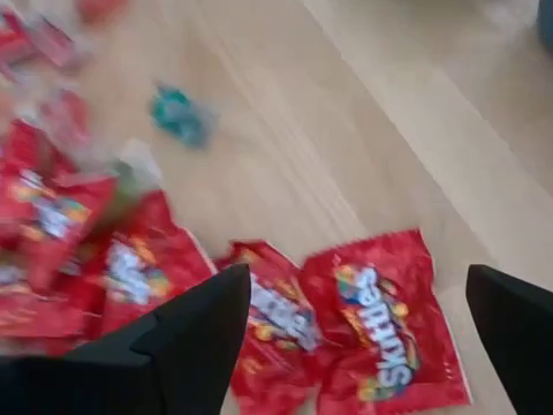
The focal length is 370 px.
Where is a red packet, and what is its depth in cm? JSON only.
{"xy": [395, 375], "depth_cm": 16.6}
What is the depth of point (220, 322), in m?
0.082
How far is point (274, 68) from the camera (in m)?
0.248
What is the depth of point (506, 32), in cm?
23.7
